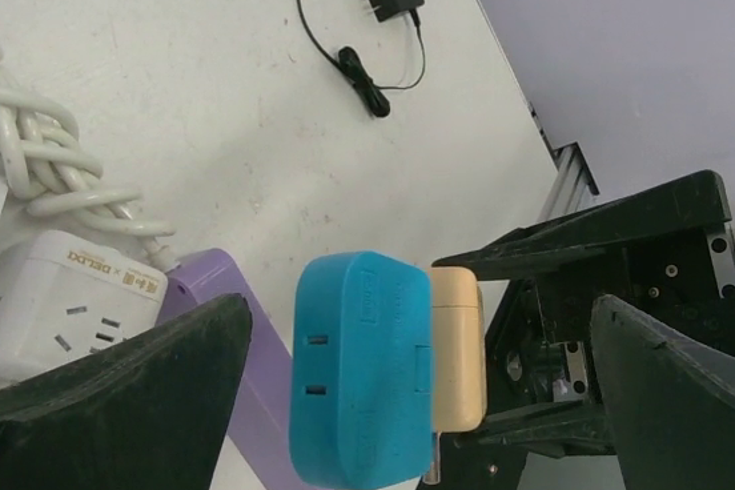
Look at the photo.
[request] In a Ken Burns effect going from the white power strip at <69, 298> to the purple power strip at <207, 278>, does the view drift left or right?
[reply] Right.
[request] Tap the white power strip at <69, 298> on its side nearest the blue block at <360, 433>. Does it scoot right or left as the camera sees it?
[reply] Left.
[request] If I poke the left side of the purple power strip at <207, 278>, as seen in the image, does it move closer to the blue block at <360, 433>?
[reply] Yes.
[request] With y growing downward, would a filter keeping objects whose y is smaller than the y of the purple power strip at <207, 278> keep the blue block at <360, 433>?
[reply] No.
